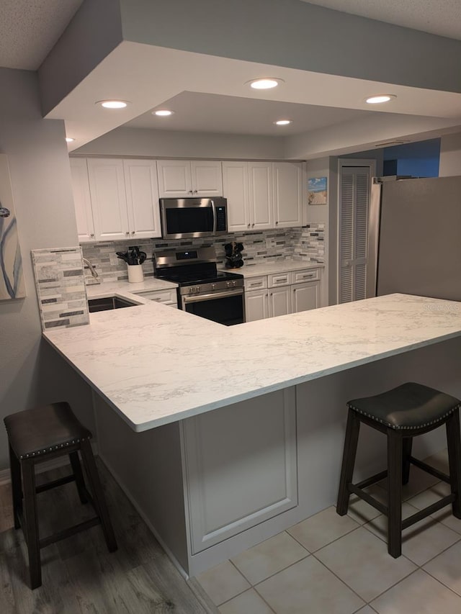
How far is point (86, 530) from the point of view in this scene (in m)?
2.05

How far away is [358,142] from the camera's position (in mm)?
4078

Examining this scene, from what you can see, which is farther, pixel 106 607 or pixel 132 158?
pixel 132 158

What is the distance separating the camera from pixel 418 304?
8.64 feet

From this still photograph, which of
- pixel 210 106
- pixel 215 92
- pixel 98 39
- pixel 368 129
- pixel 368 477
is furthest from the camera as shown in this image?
pixel 368 129

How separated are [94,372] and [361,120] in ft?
11.3

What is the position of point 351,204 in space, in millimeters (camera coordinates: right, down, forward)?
(1411, -1205, 5168)

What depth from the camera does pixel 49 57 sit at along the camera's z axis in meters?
2.01

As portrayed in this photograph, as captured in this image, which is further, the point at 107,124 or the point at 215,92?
the point at 107,124

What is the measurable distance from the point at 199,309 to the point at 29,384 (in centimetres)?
208

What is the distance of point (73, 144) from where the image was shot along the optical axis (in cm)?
302

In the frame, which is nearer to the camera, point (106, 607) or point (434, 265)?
point (106, 607)

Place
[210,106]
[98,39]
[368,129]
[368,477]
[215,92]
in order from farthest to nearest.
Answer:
[368,129] > [210,106] > [368,477] > [215,92] > [98,39]

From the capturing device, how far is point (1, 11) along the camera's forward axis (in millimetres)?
1555

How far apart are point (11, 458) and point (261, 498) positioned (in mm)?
1164

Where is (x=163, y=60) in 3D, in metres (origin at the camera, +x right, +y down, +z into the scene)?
(-0.23, -0.84, 1.51)

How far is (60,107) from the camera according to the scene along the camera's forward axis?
2066mm

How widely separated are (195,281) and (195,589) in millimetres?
2964

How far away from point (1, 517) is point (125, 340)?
1110 millimetres

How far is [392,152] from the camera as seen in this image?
7258 mm

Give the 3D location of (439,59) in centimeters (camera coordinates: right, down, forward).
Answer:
(102, -120, 214)

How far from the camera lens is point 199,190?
454 cm

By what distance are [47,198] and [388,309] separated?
2.00 m
